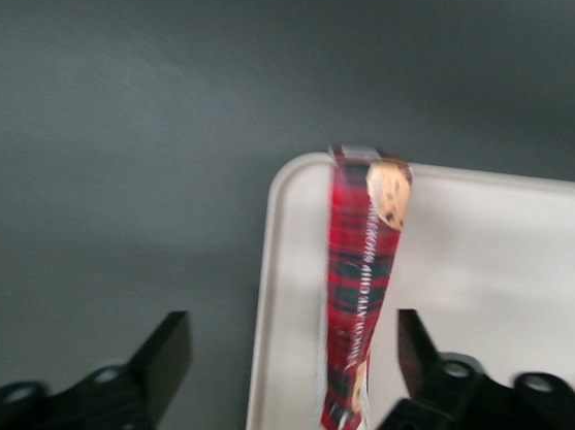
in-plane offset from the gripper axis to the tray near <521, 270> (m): right 0.161 / down 0.030
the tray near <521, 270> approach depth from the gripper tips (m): 0.125
